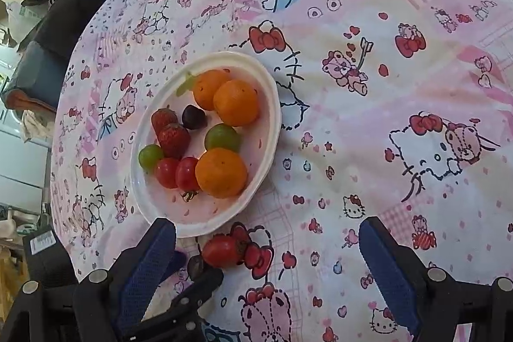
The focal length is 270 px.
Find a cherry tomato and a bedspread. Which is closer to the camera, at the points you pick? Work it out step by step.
Cherry tomato: pixel (165, 171), depth ≈ 26.4 cm
Bedspread: pixel (433, 18), depth ≈ 17.0 cm
Depths: 17.0 < 26.4
Closer to the camera: bedspread
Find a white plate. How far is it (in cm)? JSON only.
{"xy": [203, 214], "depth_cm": 24.3}
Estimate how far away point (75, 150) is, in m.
0.380
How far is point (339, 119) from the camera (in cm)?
20.3
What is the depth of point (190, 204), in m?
0.261
